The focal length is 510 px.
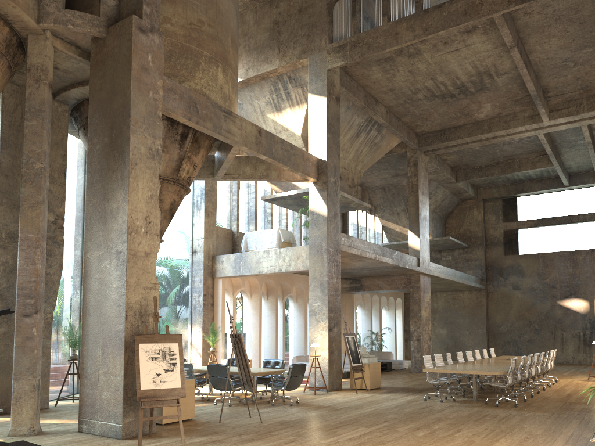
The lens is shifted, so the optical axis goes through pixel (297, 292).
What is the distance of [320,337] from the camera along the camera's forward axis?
1364 centimetres

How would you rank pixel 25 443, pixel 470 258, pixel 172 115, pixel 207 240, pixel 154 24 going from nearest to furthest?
pixel 25 443 < pixel 154 24 < pixel 172 115 < pixel 207 240 < pixel 470 258

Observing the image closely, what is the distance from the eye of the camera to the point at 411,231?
66.1 feet

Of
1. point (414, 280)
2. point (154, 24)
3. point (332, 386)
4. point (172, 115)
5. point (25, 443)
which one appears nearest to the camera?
point (25, 443)

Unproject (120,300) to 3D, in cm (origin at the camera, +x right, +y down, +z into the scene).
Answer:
(-264, 13, 763)

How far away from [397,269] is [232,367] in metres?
8.39

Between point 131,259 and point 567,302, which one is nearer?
point 131,259

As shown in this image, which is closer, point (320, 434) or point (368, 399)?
point (320, 434)

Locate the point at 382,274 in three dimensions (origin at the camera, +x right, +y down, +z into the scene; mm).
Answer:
(3347, -698, 20213)

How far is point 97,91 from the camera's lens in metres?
8.31

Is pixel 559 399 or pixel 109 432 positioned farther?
pixel 559 399

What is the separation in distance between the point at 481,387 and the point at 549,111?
10277 mm

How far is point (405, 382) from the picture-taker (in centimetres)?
1595

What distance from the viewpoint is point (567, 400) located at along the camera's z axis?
1174 centimetres

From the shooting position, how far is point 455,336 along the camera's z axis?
28014 millimetres

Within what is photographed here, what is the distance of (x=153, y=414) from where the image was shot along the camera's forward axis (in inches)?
311

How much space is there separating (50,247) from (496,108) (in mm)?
15169

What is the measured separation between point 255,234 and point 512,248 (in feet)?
54.0

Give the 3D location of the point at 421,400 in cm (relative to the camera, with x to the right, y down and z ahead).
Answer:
(283, 248, 1163)

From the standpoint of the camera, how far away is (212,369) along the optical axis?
10.9 m

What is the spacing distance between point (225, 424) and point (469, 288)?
20798 mm

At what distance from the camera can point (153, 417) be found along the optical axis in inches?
281

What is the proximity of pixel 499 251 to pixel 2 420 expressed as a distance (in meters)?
24.7
